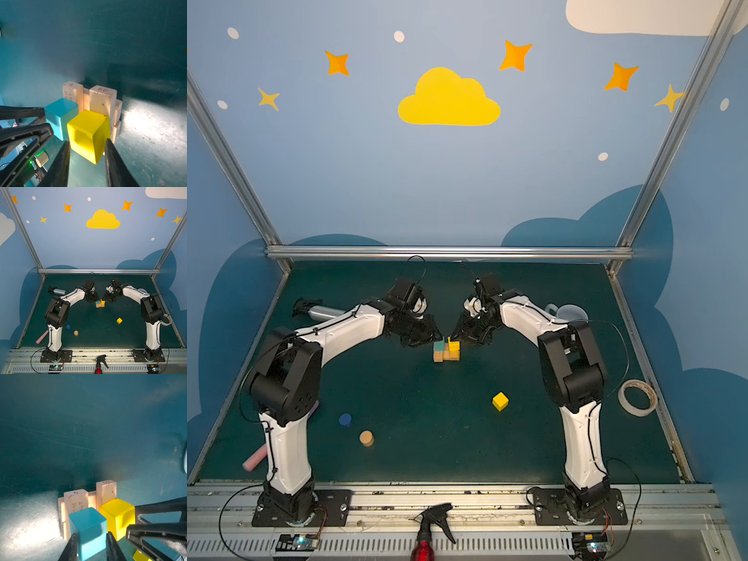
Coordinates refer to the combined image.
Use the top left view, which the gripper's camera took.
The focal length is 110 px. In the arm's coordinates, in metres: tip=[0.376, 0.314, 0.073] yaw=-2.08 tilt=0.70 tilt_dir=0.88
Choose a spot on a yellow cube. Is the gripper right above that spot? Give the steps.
Yellow cube: pixel (87, 128)
Spot straight below the gripper: (83, 145)
Offset right in the picture ≈ 0.002 m
Offset up in the picture ≈ 0.016 m
Picture right, in the arm's axes = (cos(yaw), sin(yaw)) = (cos(-2.08), sin(-2.08)) = (-0.487, -0.873)
Picture up, in the arm's axes = (-sin(yaw), cos(yaw)) = (0.873, -0.487)
Move = offset right × picture right + offset up × picture up = 0.002 × (-0.487, -0.873) + 0.016 × (0.873, -0.487) = (0.013, -0.010) m
New position = tip + move = (0.376, 0.314) + (0.013, -0.010) = (0.389, 0.304) m
Length of the move = √(0.013² + (-0.010)²) = 0.016 m
Lined up (within 0.02 m)? 0.016 < 0.02, so yes
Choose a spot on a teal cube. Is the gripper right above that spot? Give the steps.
Teal cube: pixel (61, 111)
Spot straight below the gripper: (83, 145)
Offset right in the picture ≈ -0.036 m
Offset up in the picture ≈ 0.014 m
Picture right, in the arm's axes = (cos(yaw), sin(yaw)) = (cos(-2.08), sin(-2.08)) = (-0.487, -0.873)
Picture up, in the arm's axes = (-sin(yaw), cos(yaw)) = (0.873, -0.487)
Move = offset right × picture right + offset up × picture up = -0.036 × (-0.487, -0.873) + 0.014 × (0.873, -0.487) = (0.030, 0.025) m
New position = tip + move = (0.376, 0.314) + (0.030, 0.025) = (0.406, 0.339) m
Length of the move = √(0.030² + 0.025²) = 0.039 m
Lined up (within 0.02 m)? 0.039 ≥ 0.02, so no
